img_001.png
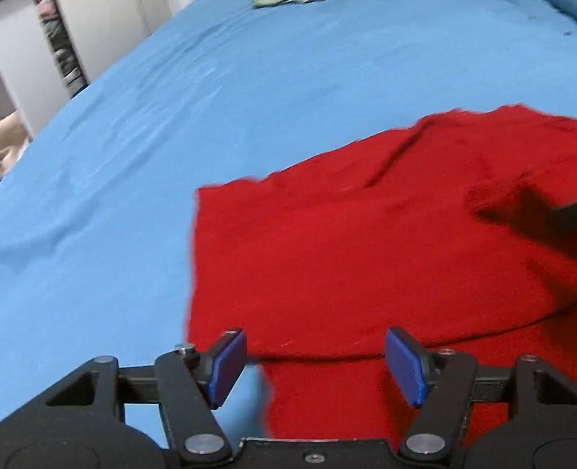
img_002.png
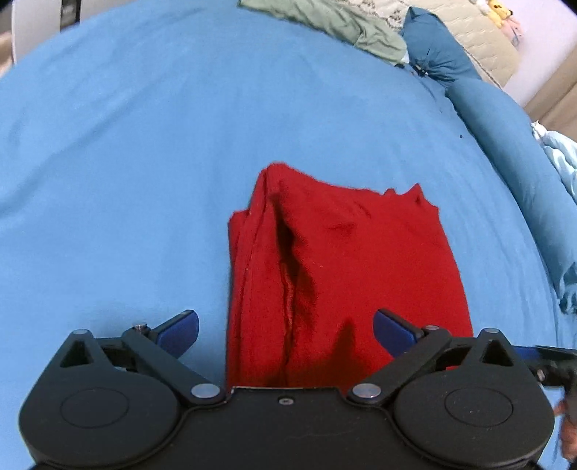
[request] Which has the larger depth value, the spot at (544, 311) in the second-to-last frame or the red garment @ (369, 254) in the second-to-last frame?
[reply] red garment @ (369, 254) in the second-to-last frame
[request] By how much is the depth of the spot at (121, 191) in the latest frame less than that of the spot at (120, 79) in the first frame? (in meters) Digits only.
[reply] 0.424
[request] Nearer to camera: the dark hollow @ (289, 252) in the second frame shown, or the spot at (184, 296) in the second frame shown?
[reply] spot at (184, 296) in the second frame shown
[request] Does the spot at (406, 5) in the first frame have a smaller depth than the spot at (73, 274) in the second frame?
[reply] no
